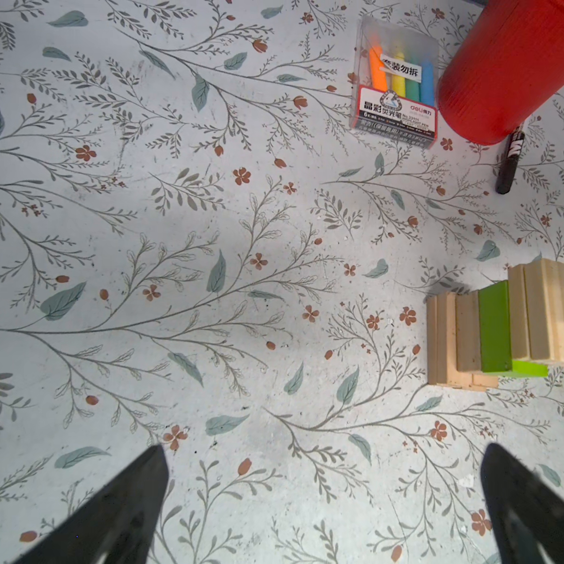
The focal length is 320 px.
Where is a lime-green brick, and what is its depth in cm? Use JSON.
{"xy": [494, 294], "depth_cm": 23.7}
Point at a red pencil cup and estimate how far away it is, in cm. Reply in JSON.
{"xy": [531, 42], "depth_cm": 27.7}
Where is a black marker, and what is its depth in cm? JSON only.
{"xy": [516, 144], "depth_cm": 37.1}
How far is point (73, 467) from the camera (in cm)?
21.2
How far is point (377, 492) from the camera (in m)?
0.253
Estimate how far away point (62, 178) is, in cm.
25.8
